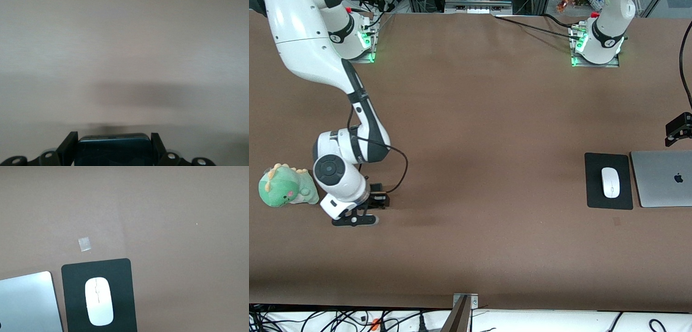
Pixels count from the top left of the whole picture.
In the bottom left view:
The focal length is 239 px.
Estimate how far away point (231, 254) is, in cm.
55.4
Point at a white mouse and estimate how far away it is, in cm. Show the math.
Pixel: (98, 300)
Edges: (95, 277), (102, 325)
Size in pixels = √((102 - 95)² + (325 - 277)²) = 49 px
Real size ≈ 11.2 cm
Distance = focal length × real size / size in pixels = 239 × 11.2 / 49 = 54.6 cm
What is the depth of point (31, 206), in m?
0.554
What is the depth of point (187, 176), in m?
0.546
